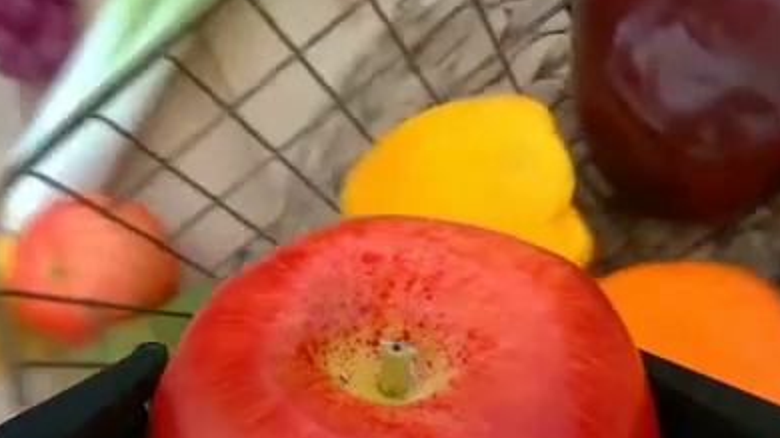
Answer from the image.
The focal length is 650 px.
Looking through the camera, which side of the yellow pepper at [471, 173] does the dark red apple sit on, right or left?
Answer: right
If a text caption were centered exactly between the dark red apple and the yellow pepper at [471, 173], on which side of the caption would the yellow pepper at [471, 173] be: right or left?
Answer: left
